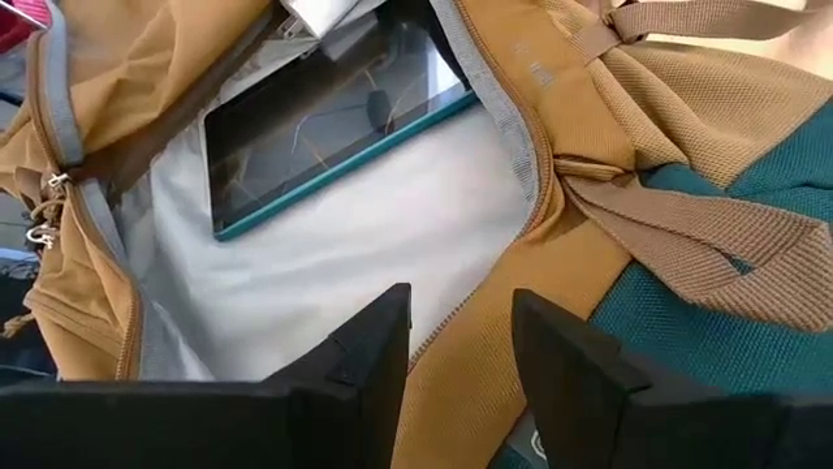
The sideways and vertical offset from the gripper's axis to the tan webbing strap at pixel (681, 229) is 2.7 in to the right and 0.6 in up.
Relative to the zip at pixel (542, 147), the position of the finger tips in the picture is lower.
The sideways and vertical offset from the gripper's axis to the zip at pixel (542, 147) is 1.4 in to the right and 1.3 in up.
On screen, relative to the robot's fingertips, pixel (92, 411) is lower.
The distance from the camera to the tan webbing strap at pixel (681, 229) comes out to 4.9 in.
